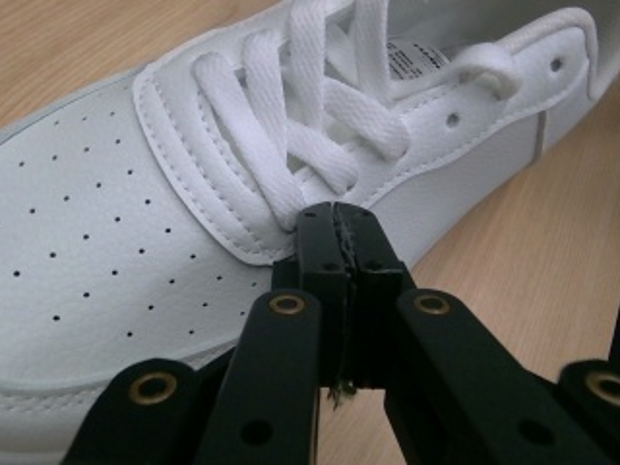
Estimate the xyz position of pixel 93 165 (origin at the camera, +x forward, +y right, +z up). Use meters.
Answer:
(0.105, -0.056, 0.017)

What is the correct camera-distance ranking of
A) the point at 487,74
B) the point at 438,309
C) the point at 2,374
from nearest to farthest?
the point at 438,309 → the point at 2,374 → the point at 487,74

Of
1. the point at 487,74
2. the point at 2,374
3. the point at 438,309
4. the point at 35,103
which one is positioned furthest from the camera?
the point at 35,103

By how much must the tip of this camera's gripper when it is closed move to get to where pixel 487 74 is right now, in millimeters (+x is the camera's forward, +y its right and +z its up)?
(4, 43, 45)

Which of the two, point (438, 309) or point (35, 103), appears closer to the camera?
point (438, 309)

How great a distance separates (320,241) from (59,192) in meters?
0.068

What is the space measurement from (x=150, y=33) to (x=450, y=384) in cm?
18.7

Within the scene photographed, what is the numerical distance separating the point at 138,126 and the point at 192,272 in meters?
0.041

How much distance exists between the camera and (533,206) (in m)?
0.237

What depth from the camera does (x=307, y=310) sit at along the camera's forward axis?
71 millimetres

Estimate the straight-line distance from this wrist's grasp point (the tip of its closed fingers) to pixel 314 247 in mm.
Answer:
25

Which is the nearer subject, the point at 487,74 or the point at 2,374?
the point at 2,374

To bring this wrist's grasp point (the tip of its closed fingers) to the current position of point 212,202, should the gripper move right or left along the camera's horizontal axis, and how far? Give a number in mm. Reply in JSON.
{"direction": "left", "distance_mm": 29}

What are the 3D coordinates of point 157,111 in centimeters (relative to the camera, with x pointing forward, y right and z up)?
(10.7, -3.9, 3.1)

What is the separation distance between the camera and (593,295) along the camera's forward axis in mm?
232

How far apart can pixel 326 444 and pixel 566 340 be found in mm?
138

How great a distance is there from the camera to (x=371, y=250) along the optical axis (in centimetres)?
8.7

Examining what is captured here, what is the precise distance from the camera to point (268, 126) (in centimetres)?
10.5

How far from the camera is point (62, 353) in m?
0.099

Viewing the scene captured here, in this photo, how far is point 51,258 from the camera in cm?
10.0

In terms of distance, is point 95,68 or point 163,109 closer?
point 163,109

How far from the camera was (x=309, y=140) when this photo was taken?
0.108 m

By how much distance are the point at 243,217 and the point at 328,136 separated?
0.104 ft

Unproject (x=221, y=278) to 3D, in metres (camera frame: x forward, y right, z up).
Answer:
(0.107, -0.023, -0.012)

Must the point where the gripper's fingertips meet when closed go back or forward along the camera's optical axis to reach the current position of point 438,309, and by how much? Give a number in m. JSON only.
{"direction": "back", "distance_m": 0.039}

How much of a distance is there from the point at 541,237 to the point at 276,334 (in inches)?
8.33

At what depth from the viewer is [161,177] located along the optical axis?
0.347ft
